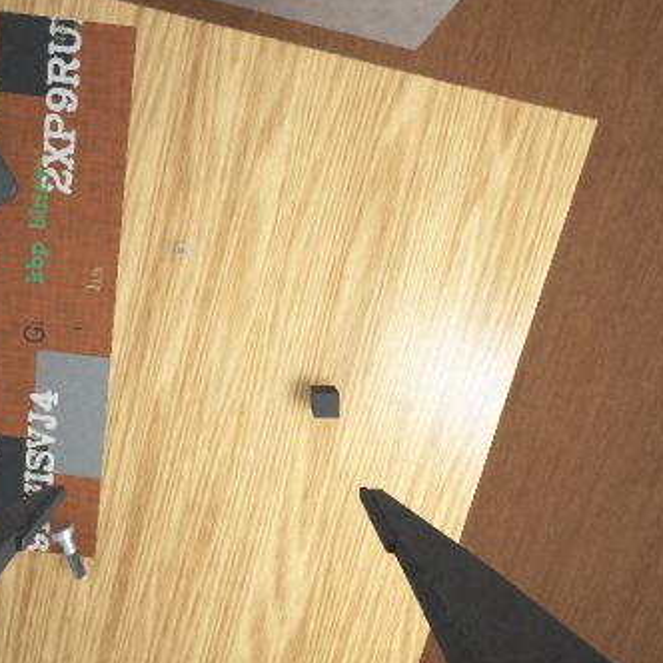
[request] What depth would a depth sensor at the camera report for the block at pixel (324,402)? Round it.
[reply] Roughly 37 cm
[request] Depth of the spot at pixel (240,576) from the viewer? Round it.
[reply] Roughly 41 cm
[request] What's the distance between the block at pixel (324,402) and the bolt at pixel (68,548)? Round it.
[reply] Roughly 25 cm
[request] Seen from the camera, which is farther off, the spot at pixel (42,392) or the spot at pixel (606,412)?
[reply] The spot at pixel (606,412)
